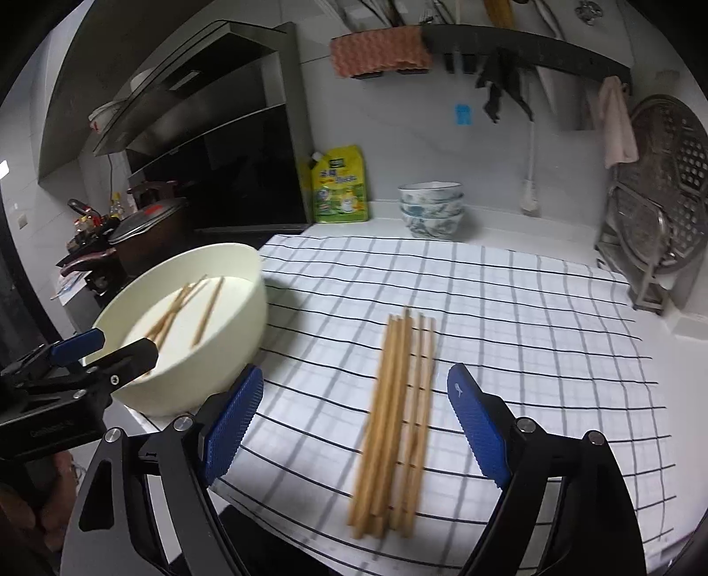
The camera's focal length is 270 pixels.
I need the depth offset of the spot at pixel (392, 367) relative to the spot at pixel (553, 478), please. Approximately 4.8 inches.
Nearer to camera: the spot at pixel (411, 462), or the checked cloth at pixel (553, 332)? Closer: the spot at pixel (411, 462)
Camera-to-spot at pixel (373, 273) range? Roughly 16.2 inches.
Distance of the spot at pixel (201, 443) from camera < 1.6 inches? Yes or no? No.
